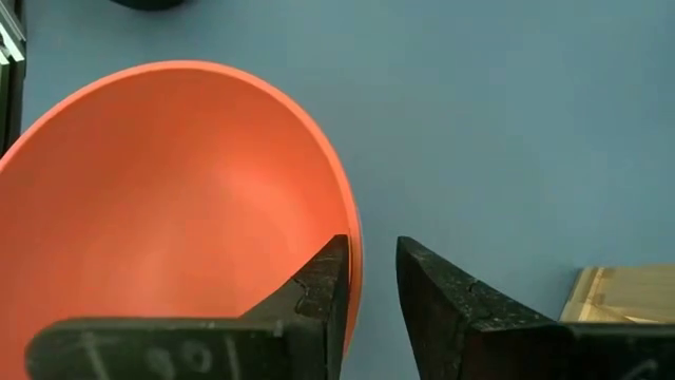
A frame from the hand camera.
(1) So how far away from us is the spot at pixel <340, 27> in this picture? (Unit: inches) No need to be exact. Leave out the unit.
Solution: 9
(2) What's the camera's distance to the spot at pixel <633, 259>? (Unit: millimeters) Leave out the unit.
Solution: 177
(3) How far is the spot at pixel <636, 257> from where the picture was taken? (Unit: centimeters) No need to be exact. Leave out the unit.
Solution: 18
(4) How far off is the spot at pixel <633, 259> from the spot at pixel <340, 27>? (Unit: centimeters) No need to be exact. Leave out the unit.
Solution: 22
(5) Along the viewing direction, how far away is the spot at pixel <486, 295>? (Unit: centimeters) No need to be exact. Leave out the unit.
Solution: 7
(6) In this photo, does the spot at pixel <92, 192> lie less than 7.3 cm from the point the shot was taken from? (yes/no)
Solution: no
